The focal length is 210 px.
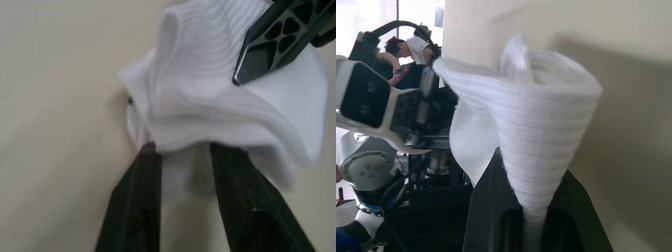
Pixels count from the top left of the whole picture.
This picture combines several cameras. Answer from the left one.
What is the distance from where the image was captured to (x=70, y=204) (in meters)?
0.093

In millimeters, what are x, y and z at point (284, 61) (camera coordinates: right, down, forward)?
(57, -31, 103)

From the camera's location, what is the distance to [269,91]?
0.098m

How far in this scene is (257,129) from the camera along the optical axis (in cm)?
8.4

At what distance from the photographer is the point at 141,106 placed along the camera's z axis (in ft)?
0.347

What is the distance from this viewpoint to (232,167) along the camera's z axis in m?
0.070

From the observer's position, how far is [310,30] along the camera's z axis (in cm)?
9.6

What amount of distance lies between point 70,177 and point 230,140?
76mm

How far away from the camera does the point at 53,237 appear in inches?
3.40

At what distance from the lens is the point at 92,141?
0.110 m

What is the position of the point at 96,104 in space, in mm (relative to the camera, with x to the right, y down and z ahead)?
(-43, -12, 121)

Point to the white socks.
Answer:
(225, 100)

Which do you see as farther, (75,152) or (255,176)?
(75,152)

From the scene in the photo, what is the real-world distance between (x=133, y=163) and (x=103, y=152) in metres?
0.033

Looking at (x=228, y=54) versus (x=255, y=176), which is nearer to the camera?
(x=255, y=176)

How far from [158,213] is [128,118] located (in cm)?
5.8

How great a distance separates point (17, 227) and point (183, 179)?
0.073 m
